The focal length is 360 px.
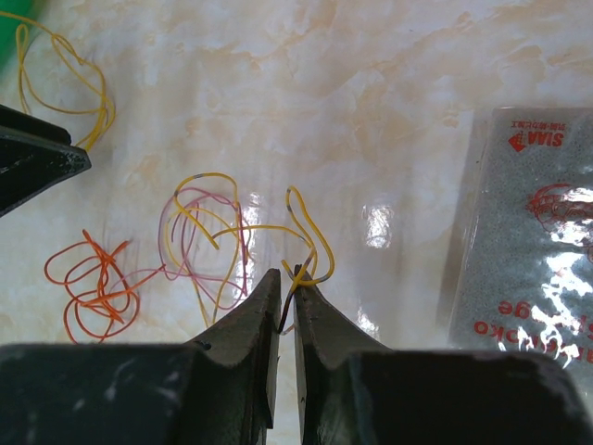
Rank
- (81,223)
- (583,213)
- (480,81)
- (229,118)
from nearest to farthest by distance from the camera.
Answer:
(583,213), (480,81), (229,118), (81,223)

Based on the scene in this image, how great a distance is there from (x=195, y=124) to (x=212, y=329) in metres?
0.197

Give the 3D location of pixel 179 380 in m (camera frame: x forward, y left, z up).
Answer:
(0.032, 0.010, -0.014)

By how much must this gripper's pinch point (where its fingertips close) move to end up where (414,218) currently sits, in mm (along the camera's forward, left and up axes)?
(47, -68, 24)

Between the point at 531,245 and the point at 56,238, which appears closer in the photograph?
the point at 531,245

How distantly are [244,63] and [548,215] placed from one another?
193 millimetres

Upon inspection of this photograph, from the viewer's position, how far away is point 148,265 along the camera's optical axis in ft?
0.880

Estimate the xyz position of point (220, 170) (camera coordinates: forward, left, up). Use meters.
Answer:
(0.244, 0.051, 0.037)

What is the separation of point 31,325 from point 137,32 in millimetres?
268

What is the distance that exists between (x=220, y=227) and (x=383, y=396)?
0.220m

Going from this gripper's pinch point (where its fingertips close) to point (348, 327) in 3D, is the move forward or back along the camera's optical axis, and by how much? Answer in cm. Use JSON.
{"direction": "back", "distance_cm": 6.2}

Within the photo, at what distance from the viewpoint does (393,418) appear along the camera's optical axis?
0.100 ft

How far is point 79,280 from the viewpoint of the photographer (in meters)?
0.297

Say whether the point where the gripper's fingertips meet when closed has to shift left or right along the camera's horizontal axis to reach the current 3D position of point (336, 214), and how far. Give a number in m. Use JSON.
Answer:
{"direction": "right", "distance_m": 0.027}

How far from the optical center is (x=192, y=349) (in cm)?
3.5

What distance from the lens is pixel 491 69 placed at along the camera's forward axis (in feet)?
0.595

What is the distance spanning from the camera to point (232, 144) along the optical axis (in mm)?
240

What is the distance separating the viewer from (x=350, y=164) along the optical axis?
20.9 cm

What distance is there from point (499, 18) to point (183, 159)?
0.205 metres

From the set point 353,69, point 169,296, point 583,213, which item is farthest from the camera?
point 169,296

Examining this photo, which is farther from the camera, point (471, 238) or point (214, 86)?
point (214, 86)

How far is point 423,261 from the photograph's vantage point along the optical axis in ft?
0.637

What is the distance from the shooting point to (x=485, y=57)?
0.182m

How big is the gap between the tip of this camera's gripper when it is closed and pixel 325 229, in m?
0.072

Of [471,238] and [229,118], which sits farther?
[229,118]

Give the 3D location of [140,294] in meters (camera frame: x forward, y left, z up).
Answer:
(0.271, 0.117, -0.052)

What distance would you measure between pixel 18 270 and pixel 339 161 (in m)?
0.312
